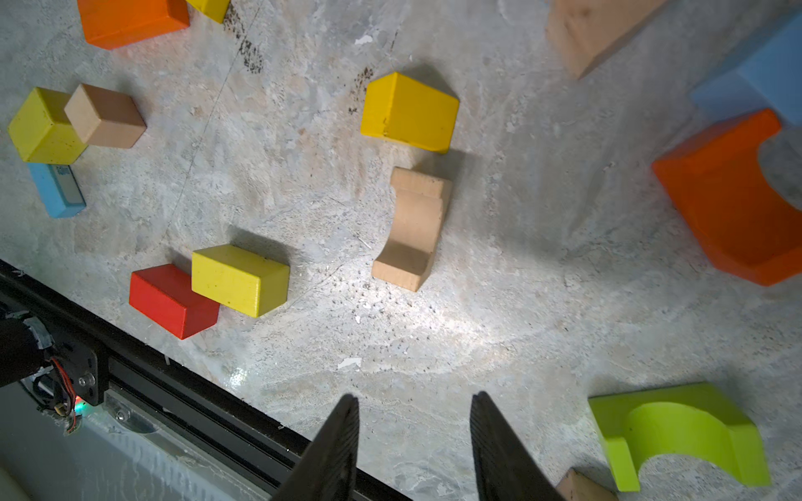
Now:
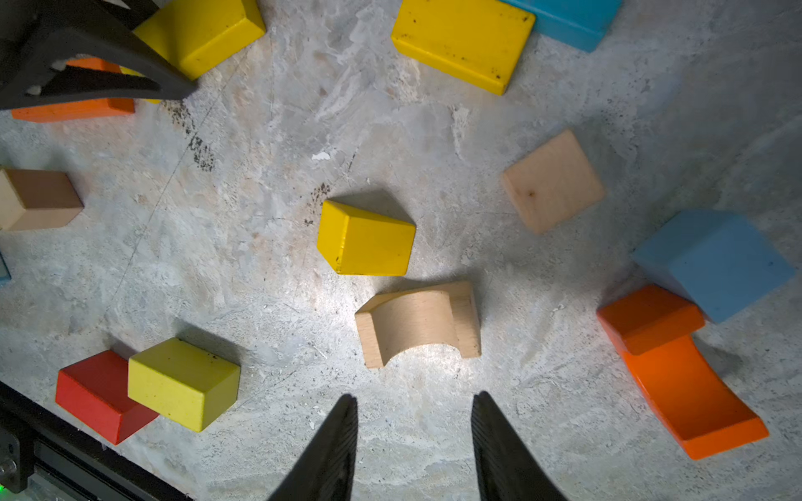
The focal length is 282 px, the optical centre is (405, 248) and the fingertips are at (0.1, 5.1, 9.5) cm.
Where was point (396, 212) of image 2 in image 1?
[439, 86]
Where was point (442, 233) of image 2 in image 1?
[486, 101]
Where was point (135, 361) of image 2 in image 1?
[198, 254]
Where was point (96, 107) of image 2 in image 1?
[157, 19]
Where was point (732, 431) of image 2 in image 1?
out of view
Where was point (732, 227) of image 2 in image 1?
out of view
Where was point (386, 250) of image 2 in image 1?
[431, 121]
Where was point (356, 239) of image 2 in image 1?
[403, 100]
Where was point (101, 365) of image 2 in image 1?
[166, 272]
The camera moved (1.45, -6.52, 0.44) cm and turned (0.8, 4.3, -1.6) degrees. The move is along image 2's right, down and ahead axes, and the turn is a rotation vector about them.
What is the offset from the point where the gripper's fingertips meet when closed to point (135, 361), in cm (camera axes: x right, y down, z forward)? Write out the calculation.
Match in image 1: (198, 254)
Lens distortion: small
Without the rotation = (198, 254) rotated by (-0.8, -4.3, 1.6) degrees = (163, 252)
Disparity in y = 252 − 361 = -109 px
Pixels from centre = 252 − 248 = 4 px
Depth = (focal length × move down − pixels from centre × move ahead) ÷ disparity = (282 × (-6.52) − 4 × 0.44) ÷ (-109) = (-1838.64 − 1.76) ÷ (-109) = -1840.4 ÷ (-109) = 16.9 cm
Right of the camera ≈ -16.3 cm
Down from the camera ≈ 6.4 cm
Offset = (right, down, depth) − fingertips = (-16.3, 6.4, 16.9) − (0.1, 5.1, 9.5) = (-16.4, 1.3, 7.4) cm
Between the fingers? no
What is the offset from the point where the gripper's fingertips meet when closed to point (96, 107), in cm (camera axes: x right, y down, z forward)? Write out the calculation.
Match in image 1: (157, 19)
Lens distortion: small
Without the rotation = (157, 19) rotated by (-0.8, -4.3, 1.6) degrees = (127, 2)
Disparity in y = 2 − 107 = -105 px
Pixels from centre = 2 − 248 = -246 px
Depth = (focal length × move down − pixels from centre × move ahead) ÷ disparity = (282 × (-6.52) − (-246) × 0.44) ÷ (-105) = (-1838.64 − (-108.24)) ÷ (-105) = -1730.4 ÷ (-105) = 16.5 cm
Right of the camera ≈ -18.2 cm
Down from the camera ≈ -7.7 cm
Offset = (right, down, depth) − fingertips = (-18.2, -7.7, 16.5) − (0.1, 5.1, 9.5) = (-18.3, -12.8, 7.0) cm
Between the fingers? no
